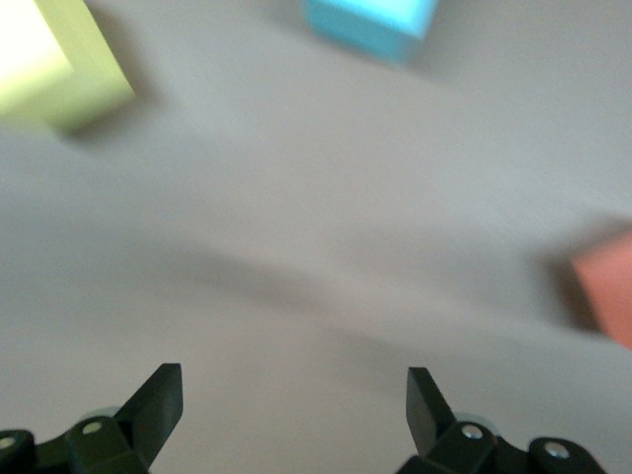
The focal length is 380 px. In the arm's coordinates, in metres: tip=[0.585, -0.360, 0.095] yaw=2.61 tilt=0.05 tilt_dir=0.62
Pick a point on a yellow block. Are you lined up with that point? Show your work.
Yellow block: pixel (44, 59)
Spot straight below the gripper: (307, 310)
Offset right in the image ≈ -0.124 m
Offset up in the image ≈ 0.149 m
Image right, in the arm's axes = (cos(yaw), sin(yaw)) = (cos(2.61), sin(2.61)) = (-0.862, 0.507)
Image up, in the arm's axes = (-sin(yaw), cos(yaw)) = (-0.507, -0.862)
Move = offset right · image right + offset up · image up = -0.124 · (-0.862, 0.507) + 0.149 · (-0.507, -0.862) = (0.031, -0.191) m
New position = tip + move = (0.585, -0.360) + (0.031, -0.191) = (0.616, -0.551) m
Length of the move = √(0.031² + (-0.191)²) = 0.193 m
Lined up (within 0.02 m)? 0.193 ≥ 0.02, so no
